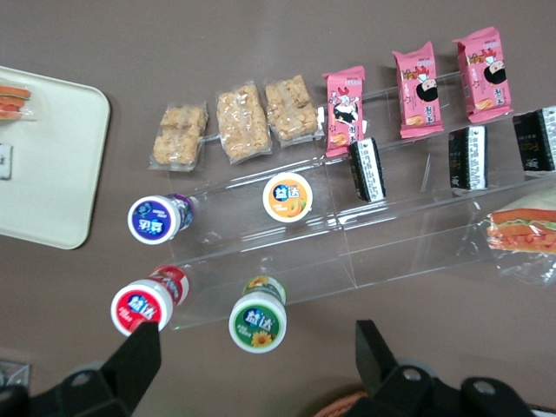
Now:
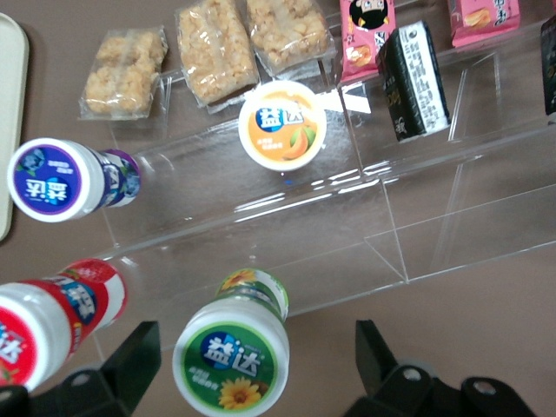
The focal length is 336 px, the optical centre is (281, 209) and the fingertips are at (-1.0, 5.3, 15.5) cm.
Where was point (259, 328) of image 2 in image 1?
[272, 307]
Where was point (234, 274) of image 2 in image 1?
[255, 278]
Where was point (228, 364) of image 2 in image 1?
[256, 324]
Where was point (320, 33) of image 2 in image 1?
[313, 122]
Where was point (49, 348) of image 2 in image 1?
[167, 312]
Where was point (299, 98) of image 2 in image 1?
[297, 183]
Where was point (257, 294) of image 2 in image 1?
[270, 291]
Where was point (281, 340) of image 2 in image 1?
[282, 314]
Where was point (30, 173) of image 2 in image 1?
[142, 216]
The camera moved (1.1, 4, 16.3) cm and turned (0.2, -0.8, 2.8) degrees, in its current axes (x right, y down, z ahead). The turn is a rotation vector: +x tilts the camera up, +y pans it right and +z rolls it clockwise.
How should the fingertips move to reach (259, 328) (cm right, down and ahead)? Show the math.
Match in image 1: (272, 307)
Lens distortion: small
Without the rotation = (272, 307) rotated by (-0.2, 0.8, -2.8) degrees = (282, 308)
Parallax in x = 282 - 259 = 23 px
Pixels from centre = 282 - 281 = 1 px
Depth = (focal length · move right - pixels from centre · move ahead) / parallax = (336 · 1.1 - 1 · 16.3) / 23 = (369.6 - 16.3) / 23 = 353.3 / 23 = 15.4 cm
Right of the camera = (x - centre x) · depth / focal length = (259 - 281) · 15.4 / 336 = -1.0 cm
Down from the camera = (y - centre y) · depth / focal length = (328 - 209) · 15.4 / 336 = 5.5 cm
From the fingertips = (right, down, depth) - fingertips = (-1.0, 5.5, 15.4) - (-1.0, 5.3, 15.5) = (0.0, 0.2, -0.1) cm
Is that point where the fingertips would close? yes
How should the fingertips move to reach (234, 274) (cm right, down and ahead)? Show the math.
Match in image 1: (255, 278)
Lens distortion: small
Without the rotation = (255, 278) rotated by (-0.2, 0.8, -2.8) degrees = (263, 280)
Parallax in x = 263 - 234 = 29 px
Pixels from centre = 263 - 281 = -18 px
Depth = (focal length · move right - pixels from centre · move ahead) / parallax = (336 · 1.1 - (-18) · 16.3) / 29 = (369.6 - (-293.4)) / 29 = 663 / 29 = 22.9 cm
Right of the camera = (x - centre x) · depth / focal length = (234 - 281) · 22.9 / 336 = -3.2 cm
Down from the camera = (y - centre y) · depth / focal length = (274 - 209) · 22.9 / 336 = 4.4 cm
From the fingertips = (right, down, depth) - fingertips = (-3.2, 4.4, 22.9) - (-1.0, 5.3, 15.5) = (-2.2, -0.9, 7.4) cm
Is that point where the fingertips would close? no
